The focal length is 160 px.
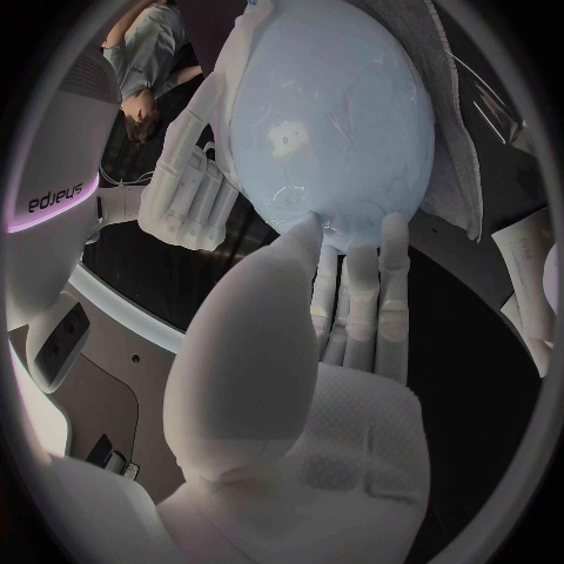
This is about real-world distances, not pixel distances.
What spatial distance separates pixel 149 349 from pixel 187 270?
24.99 inches

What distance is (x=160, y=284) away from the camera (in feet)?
3.491

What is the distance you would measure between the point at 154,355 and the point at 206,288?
645 millimetres

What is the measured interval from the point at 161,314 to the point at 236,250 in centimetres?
87.2

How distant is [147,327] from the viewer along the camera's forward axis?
1072 mm

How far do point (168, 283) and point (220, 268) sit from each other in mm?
456

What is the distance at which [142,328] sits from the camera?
1.032 metres

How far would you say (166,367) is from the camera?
3.352 feet

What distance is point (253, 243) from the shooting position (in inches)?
44.55

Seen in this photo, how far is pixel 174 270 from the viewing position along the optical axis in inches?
41.29

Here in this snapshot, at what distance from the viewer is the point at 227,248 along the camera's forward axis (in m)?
1.093

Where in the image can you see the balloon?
[334,112]

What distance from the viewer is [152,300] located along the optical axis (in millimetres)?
1101

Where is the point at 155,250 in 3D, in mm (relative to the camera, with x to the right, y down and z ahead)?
(-944, -194, 946)

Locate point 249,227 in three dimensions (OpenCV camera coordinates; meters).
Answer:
(-0.237, -0.316, 1.078)
